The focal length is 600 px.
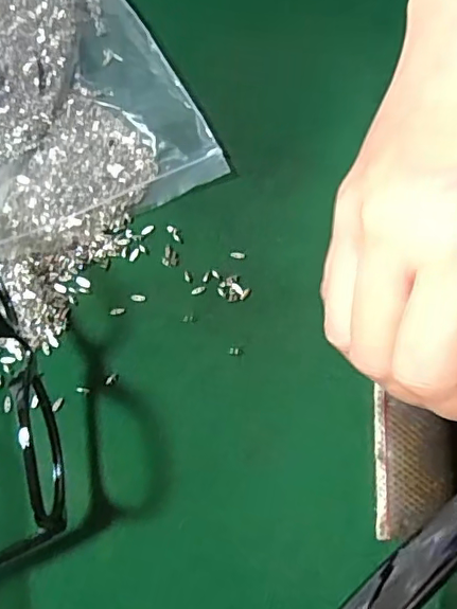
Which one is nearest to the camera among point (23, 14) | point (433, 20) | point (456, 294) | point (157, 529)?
point (456, 294)

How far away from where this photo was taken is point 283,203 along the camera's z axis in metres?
0.304

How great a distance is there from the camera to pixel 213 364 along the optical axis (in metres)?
0.281

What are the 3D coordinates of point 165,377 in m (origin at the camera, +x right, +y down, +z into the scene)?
(-0.029, 0.034, 0.280)

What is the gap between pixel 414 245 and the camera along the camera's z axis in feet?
0.502

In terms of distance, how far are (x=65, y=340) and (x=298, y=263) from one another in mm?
118

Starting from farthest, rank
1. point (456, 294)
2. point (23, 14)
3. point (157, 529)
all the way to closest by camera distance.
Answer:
1. point (23, 14)
2. point (157, 529)
3. point (456, 294)

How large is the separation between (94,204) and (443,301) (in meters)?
0.192

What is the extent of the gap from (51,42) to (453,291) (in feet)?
0.822

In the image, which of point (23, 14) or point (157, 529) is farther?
point (23, 14)

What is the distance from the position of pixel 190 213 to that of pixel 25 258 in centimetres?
8.3

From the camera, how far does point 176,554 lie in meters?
0.265

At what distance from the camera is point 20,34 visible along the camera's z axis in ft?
0.975

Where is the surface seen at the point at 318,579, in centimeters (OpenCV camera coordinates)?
(3.8, 11.8, 26.5)

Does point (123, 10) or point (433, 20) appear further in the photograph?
point (123, 10)

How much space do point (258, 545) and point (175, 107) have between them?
0.213 meters

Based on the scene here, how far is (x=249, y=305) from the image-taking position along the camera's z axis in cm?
28.8

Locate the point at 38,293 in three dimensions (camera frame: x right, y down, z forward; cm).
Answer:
(-9.1, -0.5, 28.3)

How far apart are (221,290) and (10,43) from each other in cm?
16.6

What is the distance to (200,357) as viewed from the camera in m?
0.282

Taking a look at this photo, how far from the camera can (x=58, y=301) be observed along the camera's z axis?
0.285m

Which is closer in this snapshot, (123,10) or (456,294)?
(456,294)

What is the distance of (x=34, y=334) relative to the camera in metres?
0.280
